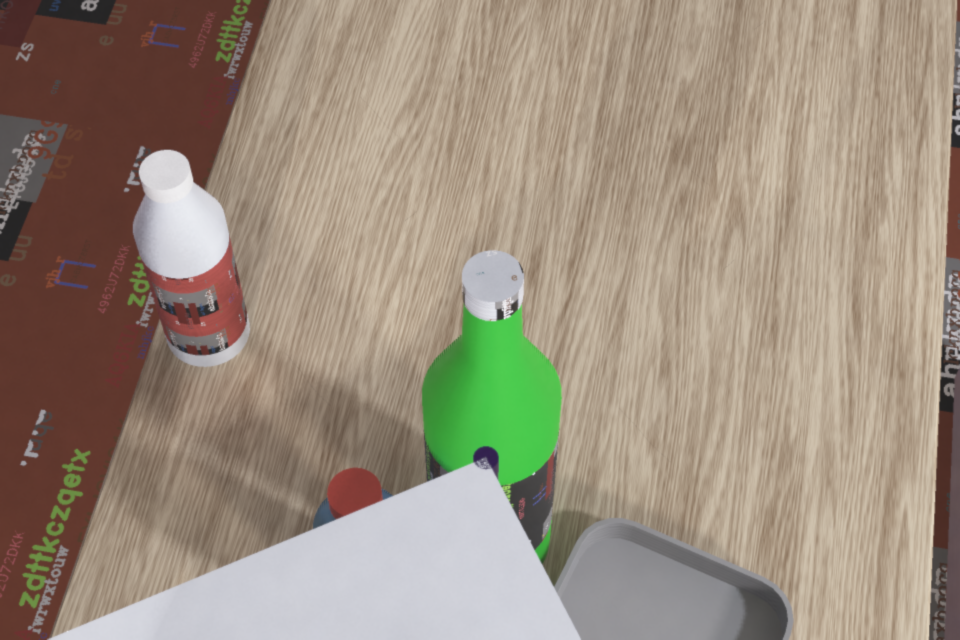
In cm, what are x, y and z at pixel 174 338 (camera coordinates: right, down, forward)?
(-20.4, 1.2, 108.6)

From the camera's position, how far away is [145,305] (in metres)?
1.88

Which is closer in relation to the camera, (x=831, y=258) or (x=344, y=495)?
(x=344, y=495)

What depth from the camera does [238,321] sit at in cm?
109.0

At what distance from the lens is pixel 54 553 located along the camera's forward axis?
5.638 feet

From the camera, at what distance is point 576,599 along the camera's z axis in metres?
1.01

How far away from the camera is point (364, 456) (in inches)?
42.19

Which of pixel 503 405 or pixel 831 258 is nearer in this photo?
pixel 503 405

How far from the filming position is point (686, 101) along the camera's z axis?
1.23m

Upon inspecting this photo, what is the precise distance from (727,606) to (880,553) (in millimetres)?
107

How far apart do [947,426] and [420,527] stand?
1407mm

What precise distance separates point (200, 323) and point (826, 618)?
0.44 metres

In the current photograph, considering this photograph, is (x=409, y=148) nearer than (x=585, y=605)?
No

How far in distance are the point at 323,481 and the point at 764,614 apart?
0.963ft

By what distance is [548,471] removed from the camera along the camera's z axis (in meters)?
0.92

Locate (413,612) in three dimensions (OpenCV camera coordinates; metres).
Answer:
(-0.020, 0.087, 0.482)

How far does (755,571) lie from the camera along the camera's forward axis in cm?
102.8
